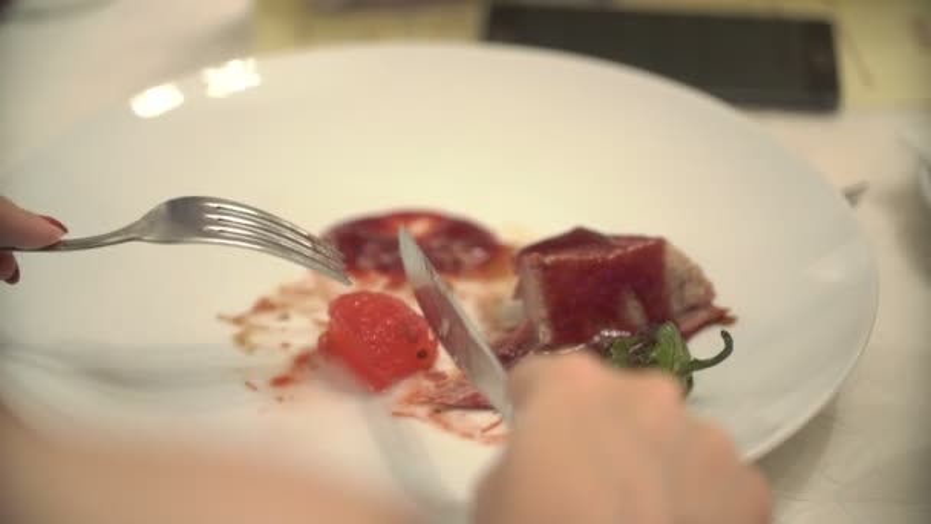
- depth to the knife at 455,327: 50.6 centimetres.
